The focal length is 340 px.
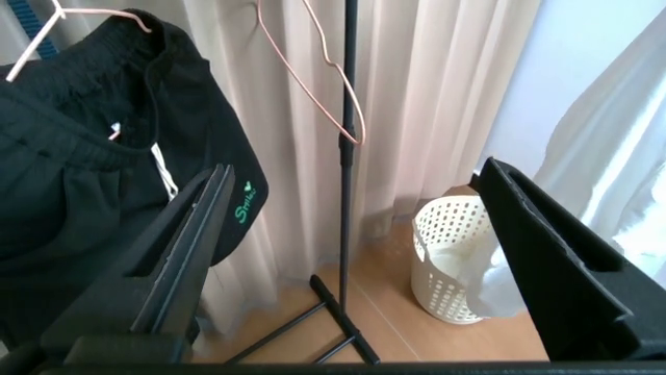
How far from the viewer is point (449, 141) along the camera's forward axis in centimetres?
140.0

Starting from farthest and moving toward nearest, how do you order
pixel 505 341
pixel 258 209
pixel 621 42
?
1. pixel 505 341
2. pixel 621 42
3. pixel 258 209

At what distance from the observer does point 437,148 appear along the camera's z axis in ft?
4.564

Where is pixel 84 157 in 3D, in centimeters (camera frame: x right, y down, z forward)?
(-23.6, -2.8, 33.1)

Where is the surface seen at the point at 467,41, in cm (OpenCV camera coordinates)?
(43.2, -45.1, 105.5)

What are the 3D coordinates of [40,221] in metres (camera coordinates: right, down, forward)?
(-0.258, 0.031, 0.305)

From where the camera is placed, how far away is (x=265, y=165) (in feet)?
3.054

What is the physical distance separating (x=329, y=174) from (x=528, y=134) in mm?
884

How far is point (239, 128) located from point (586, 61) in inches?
45.48

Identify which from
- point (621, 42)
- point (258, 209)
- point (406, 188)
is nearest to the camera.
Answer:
point (258, 209)

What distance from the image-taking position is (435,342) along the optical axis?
1193mm

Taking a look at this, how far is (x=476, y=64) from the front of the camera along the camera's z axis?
115.2 cm

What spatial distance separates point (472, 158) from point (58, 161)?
1590 mm

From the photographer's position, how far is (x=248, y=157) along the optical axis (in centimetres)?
75.9

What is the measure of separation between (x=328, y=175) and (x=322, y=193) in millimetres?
88

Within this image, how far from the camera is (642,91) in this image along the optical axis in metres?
0.427

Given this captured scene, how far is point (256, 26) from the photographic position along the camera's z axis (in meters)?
0.670

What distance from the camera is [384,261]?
4.729ft

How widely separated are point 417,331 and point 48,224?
118.1 centimetres

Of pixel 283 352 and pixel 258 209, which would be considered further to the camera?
pixel 283 352

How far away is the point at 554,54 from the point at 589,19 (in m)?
0.141

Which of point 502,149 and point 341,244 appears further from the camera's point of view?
point 502,149

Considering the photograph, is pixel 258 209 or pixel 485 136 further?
pixel 485 136
